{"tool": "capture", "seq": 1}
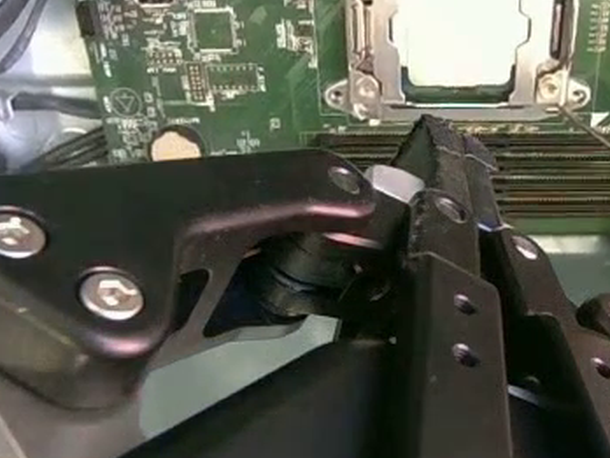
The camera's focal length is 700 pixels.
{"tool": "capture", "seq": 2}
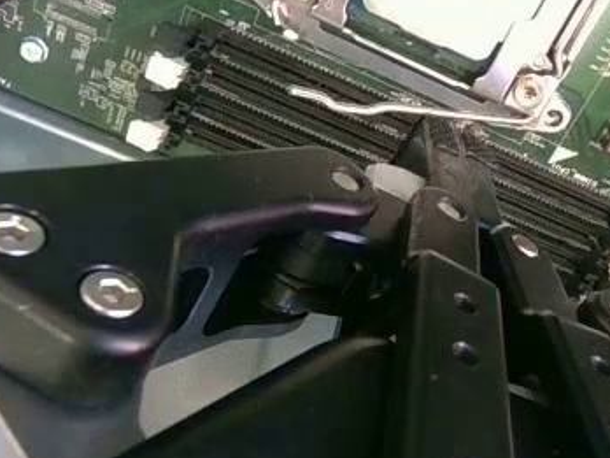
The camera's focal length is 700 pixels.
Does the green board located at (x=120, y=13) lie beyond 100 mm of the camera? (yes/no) yes
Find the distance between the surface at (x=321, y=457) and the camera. Roughly 70 mm.
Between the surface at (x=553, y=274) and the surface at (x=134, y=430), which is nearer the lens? The closer one is the surface at (x=134, y=430).
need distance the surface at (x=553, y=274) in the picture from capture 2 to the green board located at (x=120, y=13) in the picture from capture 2 Looks like 145 mm.
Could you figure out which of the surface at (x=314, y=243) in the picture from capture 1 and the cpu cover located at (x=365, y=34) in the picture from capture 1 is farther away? That's the cpu cover located at (x=365, y=34) in the picture from capture 1.
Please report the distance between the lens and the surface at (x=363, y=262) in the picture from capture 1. It's roughly 113 mm from the lens.
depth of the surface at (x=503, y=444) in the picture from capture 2 It's about 70 mm away.
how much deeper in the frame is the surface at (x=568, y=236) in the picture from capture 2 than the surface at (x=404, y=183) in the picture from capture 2 86 mm more distance.
